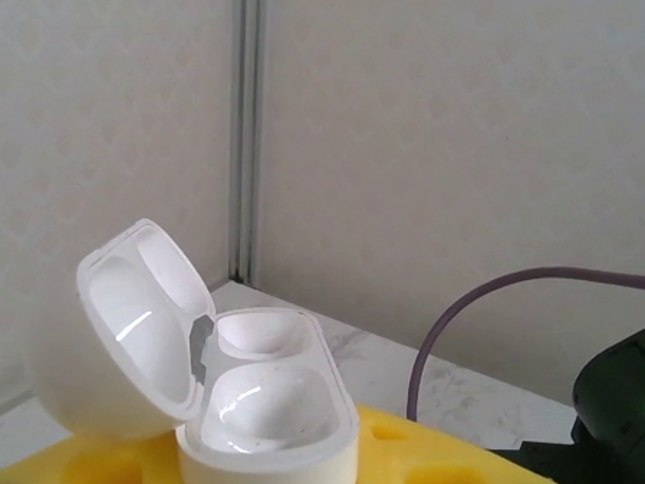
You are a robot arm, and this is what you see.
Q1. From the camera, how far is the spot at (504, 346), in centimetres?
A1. 78.3 centimetres

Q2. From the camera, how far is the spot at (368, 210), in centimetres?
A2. 81.8 centimetres

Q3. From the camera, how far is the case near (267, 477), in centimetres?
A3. 5.6 centimetres

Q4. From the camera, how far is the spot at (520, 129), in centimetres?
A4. 68.7 centimetres

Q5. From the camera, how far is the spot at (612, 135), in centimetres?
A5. 64.4 centimetres

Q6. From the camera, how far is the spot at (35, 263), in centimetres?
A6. 58.7 centimetres

